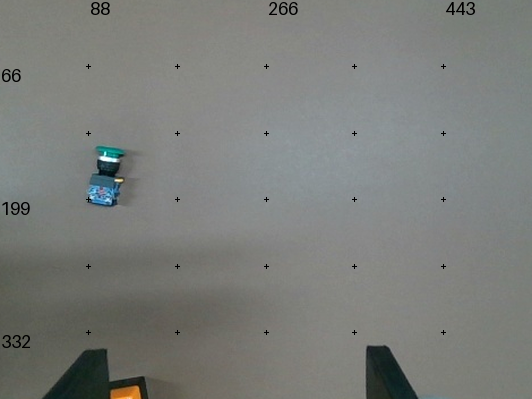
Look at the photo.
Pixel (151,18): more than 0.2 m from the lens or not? yes
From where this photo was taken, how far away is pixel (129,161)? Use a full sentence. From where the picture was taken, pixel (129,161) is about 0.613 m away.
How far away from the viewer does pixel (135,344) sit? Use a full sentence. The estimated depth of pixel (135,344) from the camera is 0.620 m.
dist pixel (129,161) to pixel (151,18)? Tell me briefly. Pixel (129,161) and pixel (151,18) are 0.202 m apart.
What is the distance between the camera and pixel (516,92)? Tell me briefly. Pixel (516,92) appears at a camera distance of 0.617 m.
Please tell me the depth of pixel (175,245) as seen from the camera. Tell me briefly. Looking through the camera, pixel (175,245) is about 0.617 m away.
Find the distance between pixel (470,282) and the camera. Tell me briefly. The scene depth at pixel (470,282) is 0.624 m.
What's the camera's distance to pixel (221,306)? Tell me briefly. From the lens, pixel (221,306) is about 0.620 m away.
